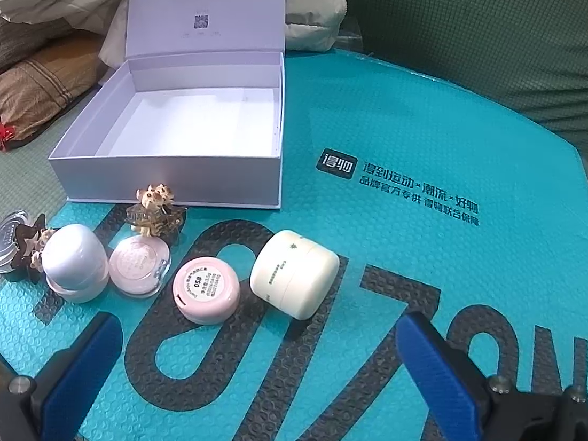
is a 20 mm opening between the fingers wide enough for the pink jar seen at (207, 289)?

Nope

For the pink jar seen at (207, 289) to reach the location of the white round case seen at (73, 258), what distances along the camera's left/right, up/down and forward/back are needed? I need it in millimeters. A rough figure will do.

92 mm to the left, 23 mm up, 27 mm back

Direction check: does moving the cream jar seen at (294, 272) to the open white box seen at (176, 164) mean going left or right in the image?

Left

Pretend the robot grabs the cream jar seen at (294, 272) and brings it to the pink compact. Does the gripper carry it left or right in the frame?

Left

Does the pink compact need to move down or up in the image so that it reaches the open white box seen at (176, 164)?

Up

